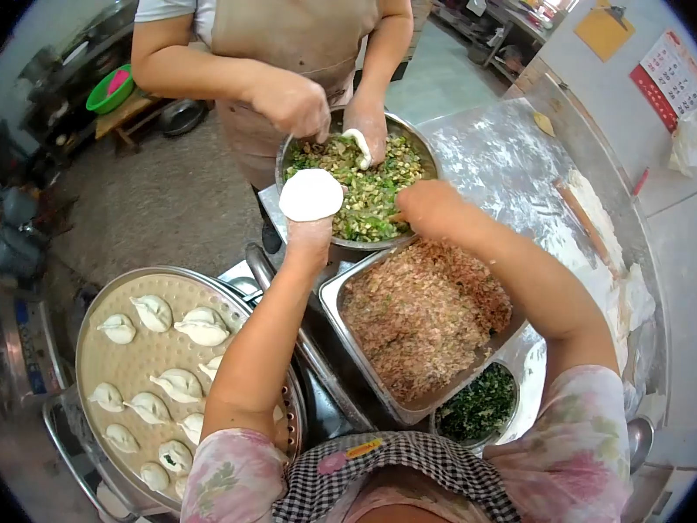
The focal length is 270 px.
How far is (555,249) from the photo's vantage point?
0.55 meters

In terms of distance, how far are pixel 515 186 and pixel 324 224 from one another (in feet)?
1.80

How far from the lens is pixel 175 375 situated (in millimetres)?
330

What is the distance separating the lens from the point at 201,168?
36.53 inches

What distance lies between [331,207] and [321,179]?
39mm

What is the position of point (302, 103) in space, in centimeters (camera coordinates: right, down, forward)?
(-5.8, -20.2, 29.7)

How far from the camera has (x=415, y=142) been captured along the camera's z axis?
46.7 cm

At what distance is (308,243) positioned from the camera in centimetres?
30.0

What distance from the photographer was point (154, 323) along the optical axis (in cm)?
34.4

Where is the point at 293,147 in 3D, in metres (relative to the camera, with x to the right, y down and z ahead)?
(-0.095, -0.197, 0.430)

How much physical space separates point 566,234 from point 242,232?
3.825 feet

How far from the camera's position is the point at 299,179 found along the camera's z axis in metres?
0.32

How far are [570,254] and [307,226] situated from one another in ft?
2.34

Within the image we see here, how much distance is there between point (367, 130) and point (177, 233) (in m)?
0.91

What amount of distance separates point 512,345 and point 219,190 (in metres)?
1.12

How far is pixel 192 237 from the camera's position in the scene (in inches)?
38.12

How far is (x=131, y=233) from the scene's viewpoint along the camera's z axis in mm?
871

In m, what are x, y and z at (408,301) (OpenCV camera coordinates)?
(0.100, 0.067, 0.436)
